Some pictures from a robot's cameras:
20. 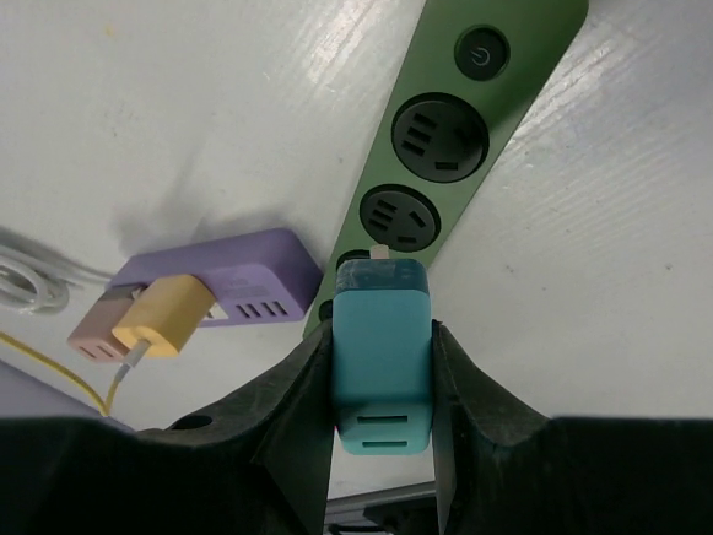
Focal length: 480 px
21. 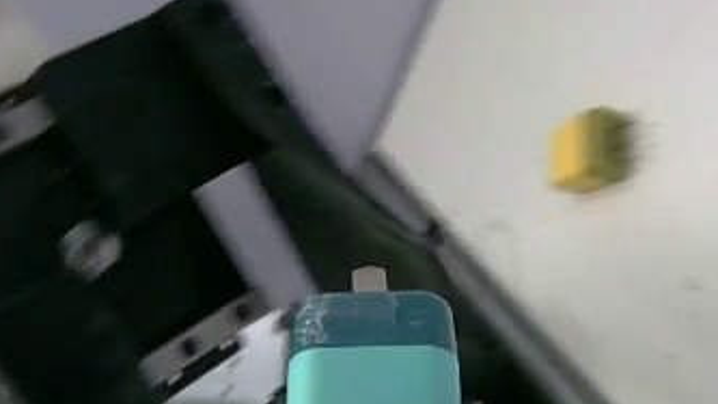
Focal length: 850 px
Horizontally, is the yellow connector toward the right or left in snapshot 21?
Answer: right
